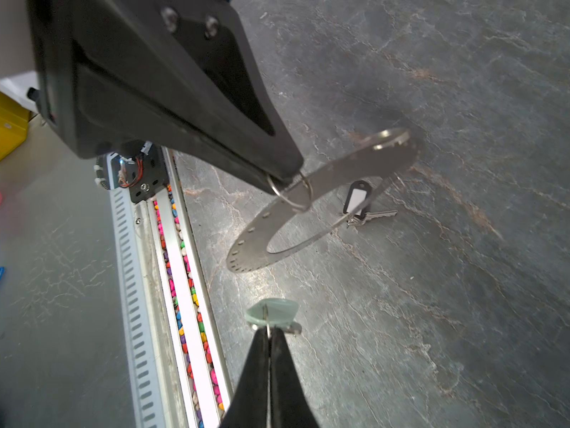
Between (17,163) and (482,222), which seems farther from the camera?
(17,163)

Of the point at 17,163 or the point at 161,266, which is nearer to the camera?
the point at 161,266

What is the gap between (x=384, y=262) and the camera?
0.253m

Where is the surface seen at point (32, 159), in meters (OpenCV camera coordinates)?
(-0.572, -0.116, 0.495)

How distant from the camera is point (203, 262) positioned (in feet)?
1.025

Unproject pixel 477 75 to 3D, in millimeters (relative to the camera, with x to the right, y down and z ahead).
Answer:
(207, -141, 272)

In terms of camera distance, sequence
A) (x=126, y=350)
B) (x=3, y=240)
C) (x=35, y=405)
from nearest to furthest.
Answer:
(x=126, y=350) → (x=35, y=405) → (x=3, y=240)

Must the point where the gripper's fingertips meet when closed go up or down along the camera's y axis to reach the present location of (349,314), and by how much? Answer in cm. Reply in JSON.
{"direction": "down", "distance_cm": 4.7}

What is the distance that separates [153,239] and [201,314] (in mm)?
132

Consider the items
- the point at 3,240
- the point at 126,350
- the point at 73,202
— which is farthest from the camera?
the point at 3,240

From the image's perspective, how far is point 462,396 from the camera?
214 mm

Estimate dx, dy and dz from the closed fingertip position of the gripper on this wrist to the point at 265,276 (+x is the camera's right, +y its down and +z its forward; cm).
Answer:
(-1.5, 2.1, 18.8)

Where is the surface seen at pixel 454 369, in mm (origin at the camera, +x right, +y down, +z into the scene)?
(141, 122, 219)

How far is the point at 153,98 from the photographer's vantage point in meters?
0.075

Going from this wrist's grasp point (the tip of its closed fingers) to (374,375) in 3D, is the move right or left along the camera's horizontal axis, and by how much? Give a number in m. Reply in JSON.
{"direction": "right", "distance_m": 0.090}

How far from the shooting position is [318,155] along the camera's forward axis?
0.302 metres

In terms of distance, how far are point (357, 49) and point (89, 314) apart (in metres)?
0.525

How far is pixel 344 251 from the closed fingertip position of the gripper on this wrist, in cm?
18.5

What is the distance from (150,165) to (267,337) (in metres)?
0.375

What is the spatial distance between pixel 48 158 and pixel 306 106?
0.564m

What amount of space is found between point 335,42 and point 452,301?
12.84 inches

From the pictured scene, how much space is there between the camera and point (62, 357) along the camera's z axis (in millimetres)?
341

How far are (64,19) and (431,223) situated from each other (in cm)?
28.6

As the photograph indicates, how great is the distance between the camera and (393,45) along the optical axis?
0.310m

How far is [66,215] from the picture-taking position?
1.362 feet

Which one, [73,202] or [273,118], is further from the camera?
[73,202]

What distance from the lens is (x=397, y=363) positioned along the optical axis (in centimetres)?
23.0
